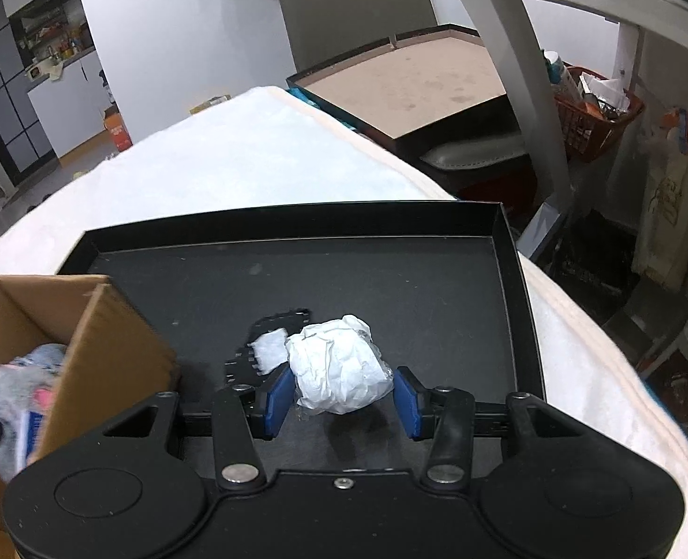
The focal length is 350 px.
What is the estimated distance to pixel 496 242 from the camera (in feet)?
0.77

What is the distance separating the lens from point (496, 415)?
0.299ft

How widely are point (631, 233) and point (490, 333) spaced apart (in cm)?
52.3

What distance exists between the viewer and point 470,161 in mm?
379

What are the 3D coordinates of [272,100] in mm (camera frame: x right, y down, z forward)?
(-112, -285, 499)

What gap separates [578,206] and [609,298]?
0.17 meters

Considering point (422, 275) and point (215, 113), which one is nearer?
point (422, 275)

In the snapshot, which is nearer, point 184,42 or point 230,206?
point 230,206

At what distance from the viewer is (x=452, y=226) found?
0.808 ft

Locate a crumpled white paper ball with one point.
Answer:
[340, 369]

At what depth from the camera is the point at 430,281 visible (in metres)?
0.23

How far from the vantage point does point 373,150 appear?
345mm

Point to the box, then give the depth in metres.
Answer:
(100,345), 0.133 metres

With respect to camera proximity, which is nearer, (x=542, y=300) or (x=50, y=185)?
(x=542, y=300)

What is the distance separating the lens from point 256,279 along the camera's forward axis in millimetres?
252

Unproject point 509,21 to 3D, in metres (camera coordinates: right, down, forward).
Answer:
(0.132, -0.206, 0.199)

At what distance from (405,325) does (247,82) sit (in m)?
1.46

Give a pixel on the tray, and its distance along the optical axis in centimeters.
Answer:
[429,284], 22.9 centimeters

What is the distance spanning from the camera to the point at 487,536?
0.138ft

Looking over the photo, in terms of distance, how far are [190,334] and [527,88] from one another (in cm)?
35.9

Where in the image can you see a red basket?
(593, 111)
